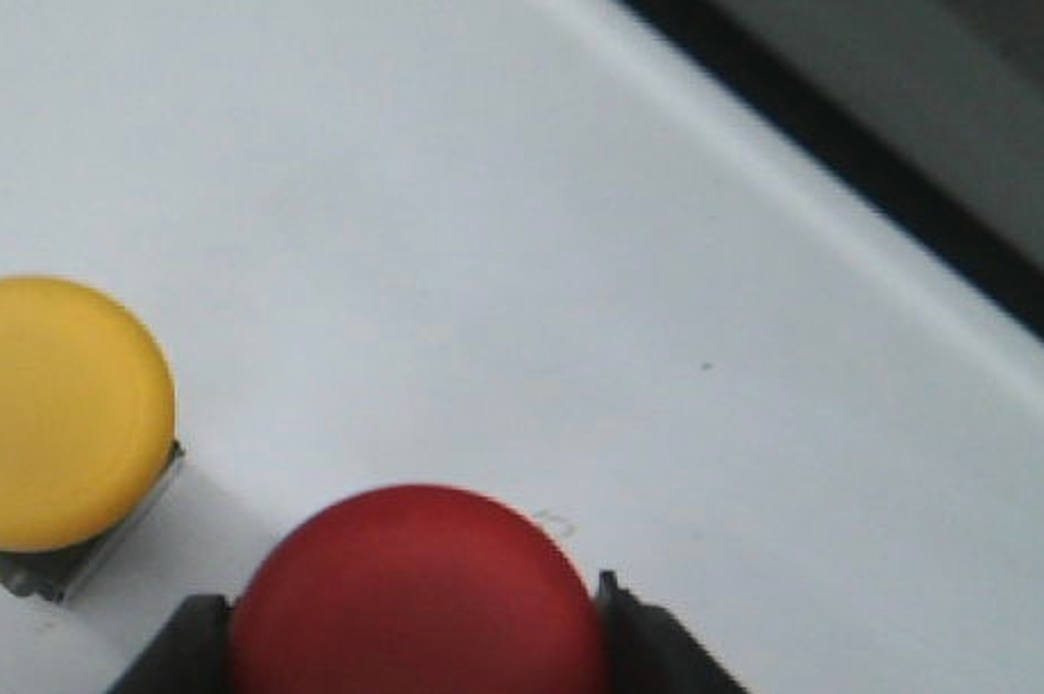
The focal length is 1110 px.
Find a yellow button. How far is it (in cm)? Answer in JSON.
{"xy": [30, 391], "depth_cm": 15.6}
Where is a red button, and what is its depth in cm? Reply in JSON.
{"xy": [418, 661], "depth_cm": 11.0}
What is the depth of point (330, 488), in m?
0.239
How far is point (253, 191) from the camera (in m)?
0.249
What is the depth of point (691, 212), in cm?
27.5
